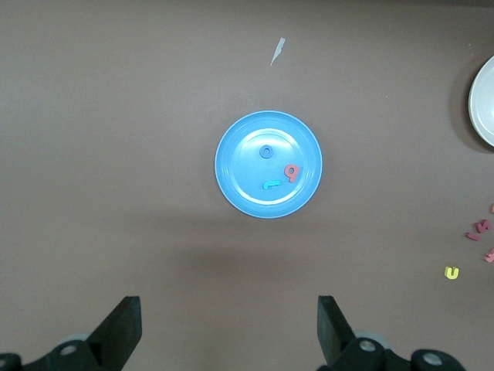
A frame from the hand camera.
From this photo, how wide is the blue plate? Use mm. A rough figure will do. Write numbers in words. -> one hundred ninety-nine millimetres
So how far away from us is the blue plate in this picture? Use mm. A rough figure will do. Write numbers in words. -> five hundred seventy millimetres
